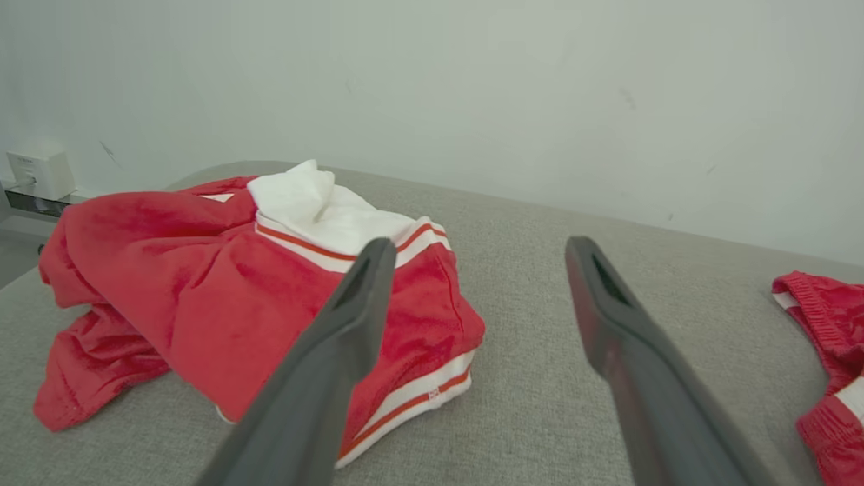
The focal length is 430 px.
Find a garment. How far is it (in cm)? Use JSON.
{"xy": [204, 268], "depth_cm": 19.8}
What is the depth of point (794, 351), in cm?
28.2
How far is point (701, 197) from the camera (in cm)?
69.3
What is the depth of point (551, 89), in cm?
64.1
